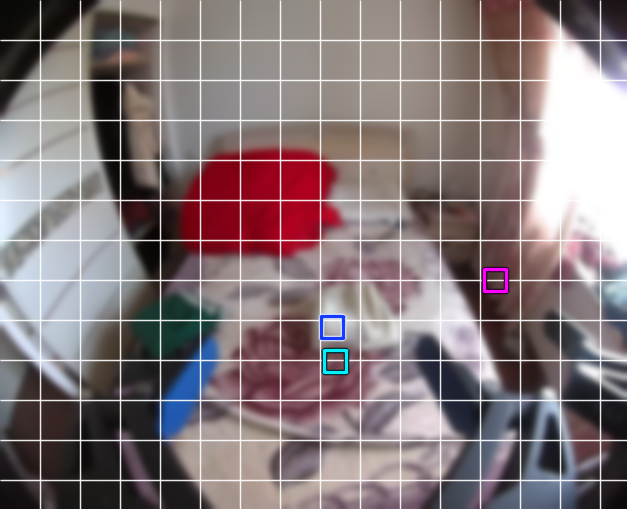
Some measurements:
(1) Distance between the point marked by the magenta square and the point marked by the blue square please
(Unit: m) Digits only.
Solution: 1.38
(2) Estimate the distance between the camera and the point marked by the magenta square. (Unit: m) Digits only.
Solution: 1.37
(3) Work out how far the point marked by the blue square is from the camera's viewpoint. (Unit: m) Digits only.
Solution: 0.78
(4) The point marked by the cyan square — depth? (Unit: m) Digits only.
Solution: 0.73
